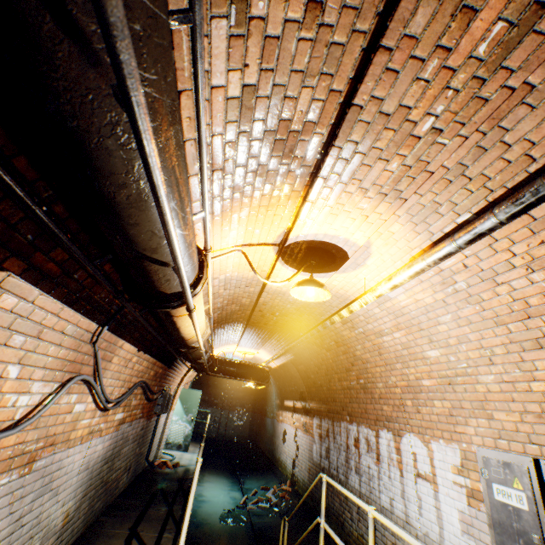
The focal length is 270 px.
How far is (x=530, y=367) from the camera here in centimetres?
259

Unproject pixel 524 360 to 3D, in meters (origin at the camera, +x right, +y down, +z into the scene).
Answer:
(2.42, 0.85, 2.62)

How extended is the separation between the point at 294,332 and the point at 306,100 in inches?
233

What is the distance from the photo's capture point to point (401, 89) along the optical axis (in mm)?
1572

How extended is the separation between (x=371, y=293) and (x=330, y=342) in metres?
3.10

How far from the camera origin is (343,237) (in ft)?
9.69

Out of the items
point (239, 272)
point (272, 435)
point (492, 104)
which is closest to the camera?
point (492, 104)

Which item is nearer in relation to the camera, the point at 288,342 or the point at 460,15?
the point at 460,15

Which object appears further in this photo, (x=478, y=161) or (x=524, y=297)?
(x=524, y=297)

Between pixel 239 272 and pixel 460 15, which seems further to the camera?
pixel 239 272

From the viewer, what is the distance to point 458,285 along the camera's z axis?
2.87 meters

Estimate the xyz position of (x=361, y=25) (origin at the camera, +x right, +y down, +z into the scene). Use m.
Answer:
(0.46, -1.28, 1.41)

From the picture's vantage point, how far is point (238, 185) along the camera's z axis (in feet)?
7.64

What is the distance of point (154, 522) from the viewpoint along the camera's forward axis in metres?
4.53

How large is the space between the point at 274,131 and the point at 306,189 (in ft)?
2.38

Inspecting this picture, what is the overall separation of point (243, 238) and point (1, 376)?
227 cm

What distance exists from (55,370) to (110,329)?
2.12ft

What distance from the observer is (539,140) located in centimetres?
173

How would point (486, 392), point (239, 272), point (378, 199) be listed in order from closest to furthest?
point (378, 199)
point (486, 392)
point (239, 272)

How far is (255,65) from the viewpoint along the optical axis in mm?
1485

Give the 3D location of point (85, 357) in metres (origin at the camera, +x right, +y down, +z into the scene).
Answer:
(-1.85, 0.84, 2.70)

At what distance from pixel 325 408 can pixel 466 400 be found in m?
4.81

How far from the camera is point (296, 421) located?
9.95m
